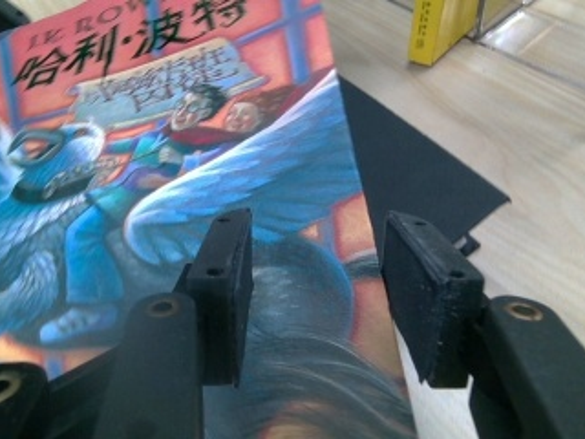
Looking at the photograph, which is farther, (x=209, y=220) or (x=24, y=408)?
(x=209, y=220)

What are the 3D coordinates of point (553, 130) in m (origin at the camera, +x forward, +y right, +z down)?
(0.185, 0.120, -0.041)

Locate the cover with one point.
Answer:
(123,165)

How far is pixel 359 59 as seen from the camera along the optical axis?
0.756 feet

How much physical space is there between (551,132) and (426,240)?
0.481ft

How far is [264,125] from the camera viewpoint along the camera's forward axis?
12.2 centimetres

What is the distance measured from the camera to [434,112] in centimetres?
20.2

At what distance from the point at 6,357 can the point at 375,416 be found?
0.09 m

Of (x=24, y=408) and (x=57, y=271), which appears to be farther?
(x=57, y=271)

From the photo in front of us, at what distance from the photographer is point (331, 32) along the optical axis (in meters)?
0.25

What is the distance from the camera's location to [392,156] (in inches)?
5.82

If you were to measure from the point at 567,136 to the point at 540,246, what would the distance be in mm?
60

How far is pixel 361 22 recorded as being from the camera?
0.808ft

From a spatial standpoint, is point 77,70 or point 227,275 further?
point 77,70

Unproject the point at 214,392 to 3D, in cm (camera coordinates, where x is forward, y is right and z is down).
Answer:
(8.4, -1.7, 3.7)

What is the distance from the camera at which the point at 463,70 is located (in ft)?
0.70

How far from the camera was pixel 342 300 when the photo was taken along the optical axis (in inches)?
3.53

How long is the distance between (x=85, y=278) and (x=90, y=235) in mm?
15
